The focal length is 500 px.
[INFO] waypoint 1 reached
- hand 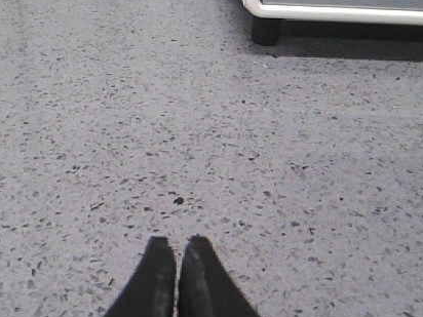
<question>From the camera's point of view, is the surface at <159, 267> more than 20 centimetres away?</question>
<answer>No</answer>
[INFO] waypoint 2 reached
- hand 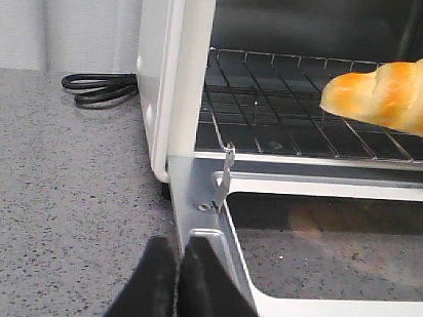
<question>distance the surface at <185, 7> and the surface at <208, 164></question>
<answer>10.4 centimetres</answer>
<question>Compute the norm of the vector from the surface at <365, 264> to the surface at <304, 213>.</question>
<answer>5.9 centimetres</answer>
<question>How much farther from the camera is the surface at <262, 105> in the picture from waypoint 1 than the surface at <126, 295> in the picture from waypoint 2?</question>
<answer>17.5 centimetres</answer>
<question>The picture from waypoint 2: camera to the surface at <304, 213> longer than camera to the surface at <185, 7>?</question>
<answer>Yes</answer>
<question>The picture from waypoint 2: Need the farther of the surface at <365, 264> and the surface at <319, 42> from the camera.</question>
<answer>The surface at <319, 42></answer>
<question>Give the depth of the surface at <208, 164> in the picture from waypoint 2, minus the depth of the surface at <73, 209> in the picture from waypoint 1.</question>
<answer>14.4 centimetres</answer>
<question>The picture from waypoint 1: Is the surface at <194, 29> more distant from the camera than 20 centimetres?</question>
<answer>Yes</answer>
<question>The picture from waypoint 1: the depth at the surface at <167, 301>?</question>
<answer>8.5 centimetres</answer>
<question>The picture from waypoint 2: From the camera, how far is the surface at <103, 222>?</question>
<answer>33.6 centimetres</answer>
